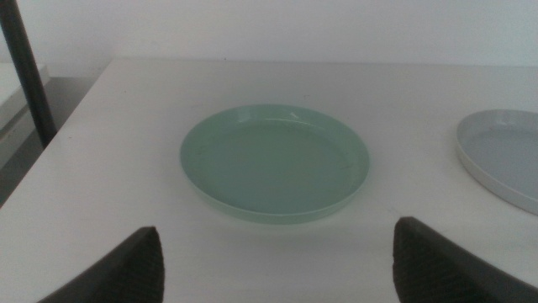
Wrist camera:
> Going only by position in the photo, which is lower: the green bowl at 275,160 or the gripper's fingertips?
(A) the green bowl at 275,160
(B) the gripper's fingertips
(B) the gripper's fingertips
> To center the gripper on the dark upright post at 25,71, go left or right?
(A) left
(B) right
(A) left
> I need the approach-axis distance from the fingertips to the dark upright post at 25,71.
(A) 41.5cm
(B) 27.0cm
(B) 27.0cm
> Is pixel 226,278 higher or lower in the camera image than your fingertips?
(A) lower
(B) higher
(A) lower
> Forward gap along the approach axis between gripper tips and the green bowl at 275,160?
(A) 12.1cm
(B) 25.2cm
(B) 25.2cm
